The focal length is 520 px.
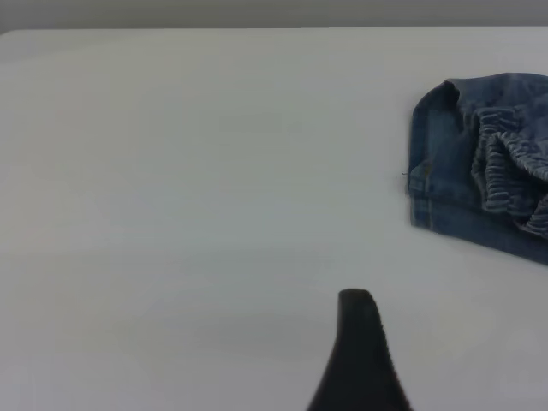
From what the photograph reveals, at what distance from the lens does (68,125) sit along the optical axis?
0.593 m

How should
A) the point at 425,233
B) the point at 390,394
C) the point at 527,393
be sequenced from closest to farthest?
1. the point at 390,394
2. the point at 527,393
3. the point at 425,233

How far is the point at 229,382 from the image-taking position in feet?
1.401

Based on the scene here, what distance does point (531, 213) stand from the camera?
456 millimetres

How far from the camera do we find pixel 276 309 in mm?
465

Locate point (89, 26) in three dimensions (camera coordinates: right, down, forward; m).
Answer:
(-0.268, -0.261, 0.745)

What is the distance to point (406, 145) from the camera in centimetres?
58.4

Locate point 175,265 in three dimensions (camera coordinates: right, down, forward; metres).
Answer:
(-0.098, 0.051, 0.490)

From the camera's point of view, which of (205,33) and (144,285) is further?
(205,33)

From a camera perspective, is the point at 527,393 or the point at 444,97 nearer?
the point at 527,393

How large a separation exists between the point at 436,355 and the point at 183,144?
337 millimetres

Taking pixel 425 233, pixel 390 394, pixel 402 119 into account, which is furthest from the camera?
pixel 402 119

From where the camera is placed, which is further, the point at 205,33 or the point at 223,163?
the point at 205,33

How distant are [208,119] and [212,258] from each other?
0.613 ft

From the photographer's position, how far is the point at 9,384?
42.3cm

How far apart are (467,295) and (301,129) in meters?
0.254

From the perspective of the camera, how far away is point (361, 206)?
0.533 metres

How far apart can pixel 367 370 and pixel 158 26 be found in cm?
74.3

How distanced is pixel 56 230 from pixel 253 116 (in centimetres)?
24.5

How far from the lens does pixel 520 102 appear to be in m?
0.543

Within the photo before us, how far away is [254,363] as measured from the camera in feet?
1.431

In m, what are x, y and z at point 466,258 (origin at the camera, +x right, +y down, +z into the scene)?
(0.175, 0.044, 0.496)

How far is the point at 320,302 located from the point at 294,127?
222 mm
